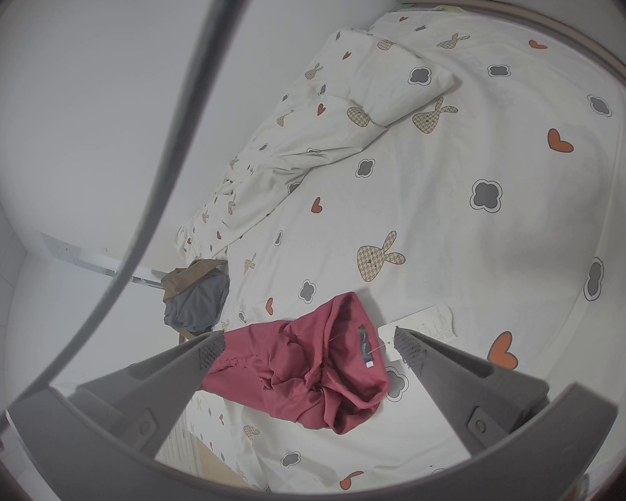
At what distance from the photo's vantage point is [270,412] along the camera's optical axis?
307 mm

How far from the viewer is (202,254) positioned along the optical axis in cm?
106.7

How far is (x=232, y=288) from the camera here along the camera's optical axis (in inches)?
26.14

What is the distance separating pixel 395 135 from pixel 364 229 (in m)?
0.20

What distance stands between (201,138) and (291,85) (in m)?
0.54

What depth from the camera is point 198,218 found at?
1070mm

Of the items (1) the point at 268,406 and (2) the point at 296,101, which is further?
(2) the point at 296,101

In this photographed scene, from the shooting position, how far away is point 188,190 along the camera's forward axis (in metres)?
1.08

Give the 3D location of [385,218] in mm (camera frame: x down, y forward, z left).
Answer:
(-52, 299, -118)

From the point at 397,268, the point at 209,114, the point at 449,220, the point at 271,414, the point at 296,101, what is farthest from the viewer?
the point at 209,114

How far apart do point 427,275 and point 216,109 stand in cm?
105.3

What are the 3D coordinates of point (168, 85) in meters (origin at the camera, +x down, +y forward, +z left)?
(-0.736, 0.546, 0.656)

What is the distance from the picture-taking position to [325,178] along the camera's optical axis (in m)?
0.44

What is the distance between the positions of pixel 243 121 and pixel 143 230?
4.308 feet

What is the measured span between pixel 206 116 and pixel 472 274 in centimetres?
112.5

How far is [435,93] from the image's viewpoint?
0.769ft

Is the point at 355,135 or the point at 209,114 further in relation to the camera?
the point at 209,114

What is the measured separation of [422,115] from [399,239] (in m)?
0.24

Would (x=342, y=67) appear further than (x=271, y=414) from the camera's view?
Yes

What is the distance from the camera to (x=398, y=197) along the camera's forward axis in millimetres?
288

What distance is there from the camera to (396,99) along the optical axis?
0.879 ft

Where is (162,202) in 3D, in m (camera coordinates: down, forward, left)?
(-0.326, 1.108, 1.064)

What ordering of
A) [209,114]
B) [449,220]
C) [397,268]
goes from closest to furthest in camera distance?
[449,220] < [397,268] < [209,114]
